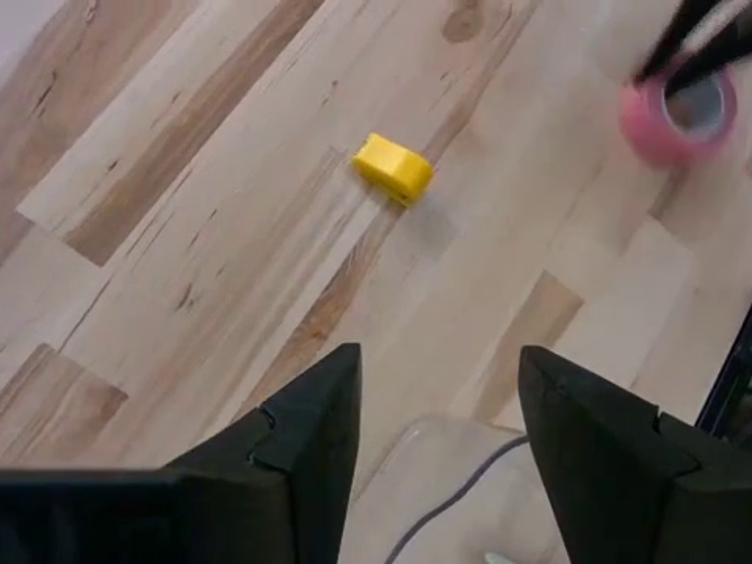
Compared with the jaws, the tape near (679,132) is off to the right.
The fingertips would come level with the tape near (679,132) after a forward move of 0.199m.
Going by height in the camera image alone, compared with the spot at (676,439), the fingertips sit higher.
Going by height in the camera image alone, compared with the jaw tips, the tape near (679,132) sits higher.
